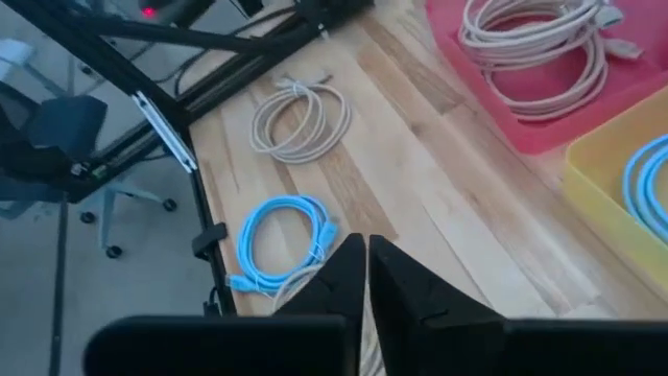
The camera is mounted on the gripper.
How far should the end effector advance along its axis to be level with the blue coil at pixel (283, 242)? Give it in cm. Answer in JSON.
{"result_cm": 31.1}
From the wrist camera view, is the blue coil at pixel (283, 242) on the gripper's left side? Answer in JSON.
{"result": true}
